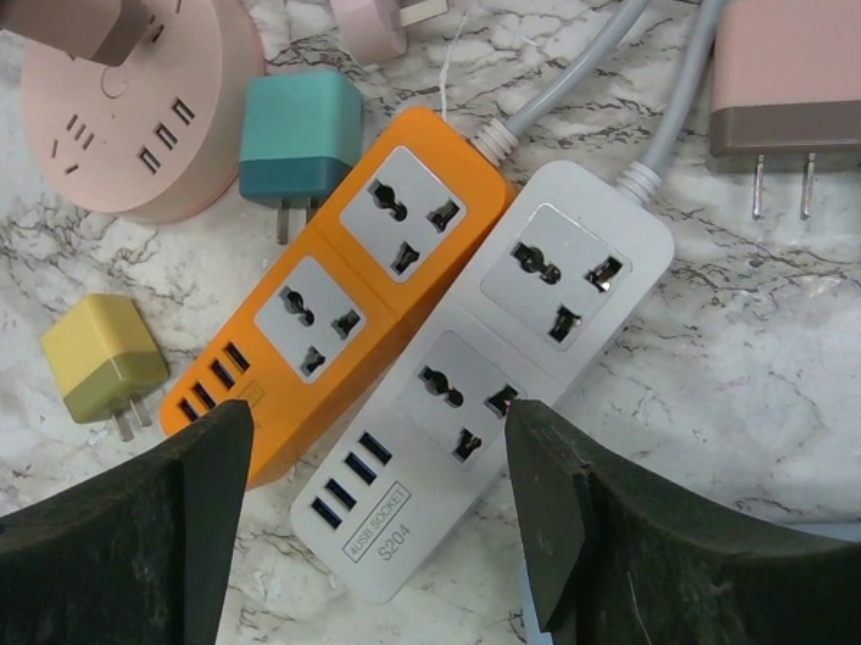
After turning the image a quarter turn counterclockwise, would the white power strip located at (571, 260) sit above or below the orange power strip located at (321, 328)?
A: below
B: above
B
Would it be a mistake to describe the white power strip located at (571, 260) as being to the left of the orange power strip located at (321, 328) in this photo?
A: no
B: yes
B
